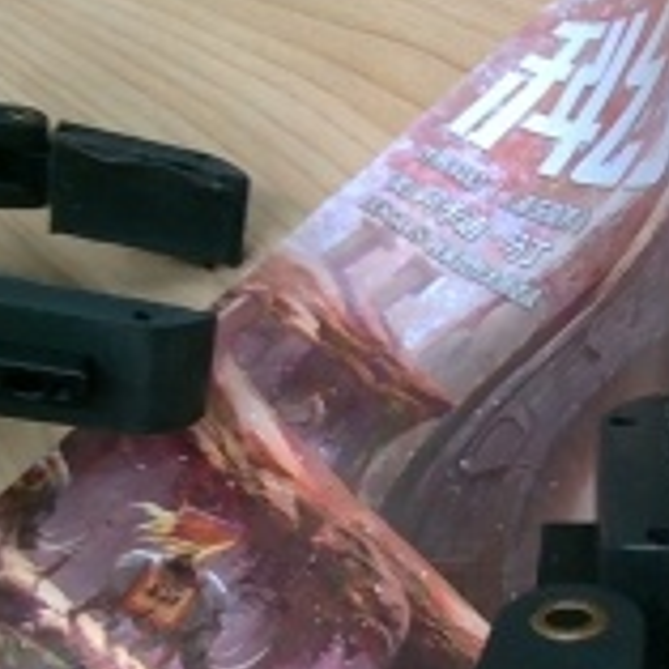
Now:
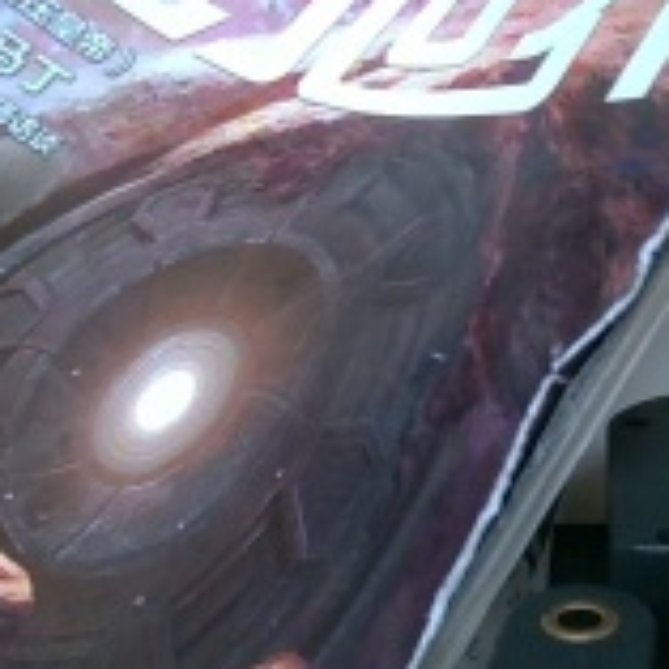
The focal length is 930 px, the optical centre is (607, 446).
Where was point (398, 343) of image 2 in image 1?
hidden
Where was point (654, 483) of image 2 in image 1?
on the gripper
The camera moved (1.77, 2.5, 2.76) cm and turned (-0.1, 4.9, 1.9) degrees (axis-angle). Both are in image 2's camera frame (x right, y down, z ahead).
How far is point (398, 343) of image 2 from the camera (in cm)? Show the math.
Match in image 1: hidden, so can't triangulate
Depth by eye: about 9.4 cm
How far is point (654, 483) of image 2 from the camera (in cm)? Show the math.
Match in image 1: it moves with the camera, so can't triangulate
Depth by eye: about 8.6 cm
